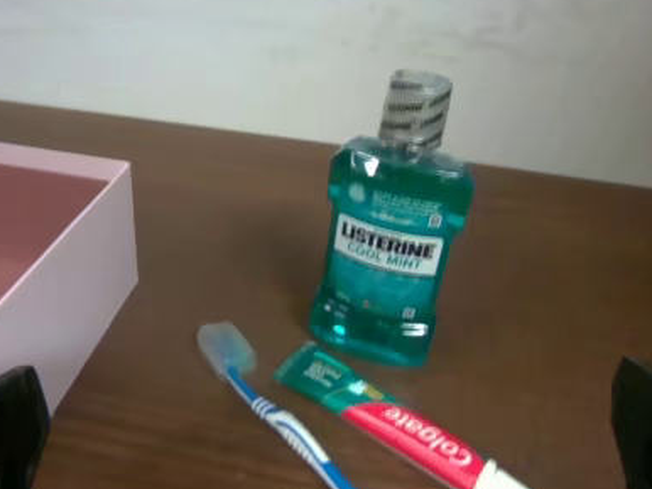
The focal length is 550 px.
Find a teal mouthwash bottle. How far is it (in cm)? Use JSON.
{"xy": [399, 182], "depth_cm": 27.8}
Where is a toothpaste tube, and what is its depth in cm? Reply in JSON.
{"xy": [311, 373], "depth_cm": 31.2}
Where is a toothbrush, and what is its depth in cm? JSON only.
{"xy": [225, 348], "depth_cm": 32.5}
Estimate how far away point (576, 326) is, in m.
0.390
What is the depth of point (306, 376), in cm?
31.2
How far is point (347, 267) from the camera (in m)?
0.314
